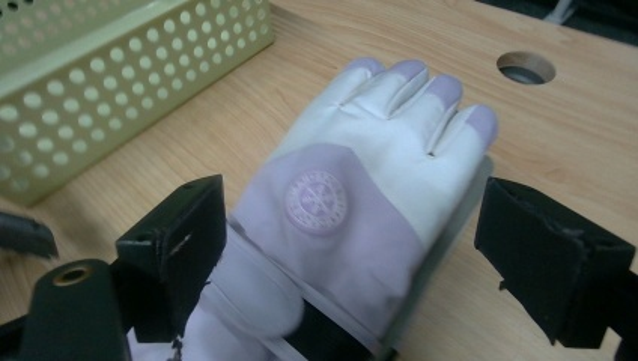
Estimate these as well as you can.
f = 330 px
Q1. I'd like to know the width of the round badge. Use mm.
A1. Somewhere near 27 mm.

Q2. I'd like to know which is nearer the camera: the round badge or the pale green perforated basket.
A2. The round badge, it seems.

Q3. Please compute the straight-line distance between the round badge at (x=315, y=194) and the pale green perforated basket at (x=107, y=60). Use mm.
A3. roughly 190 mm

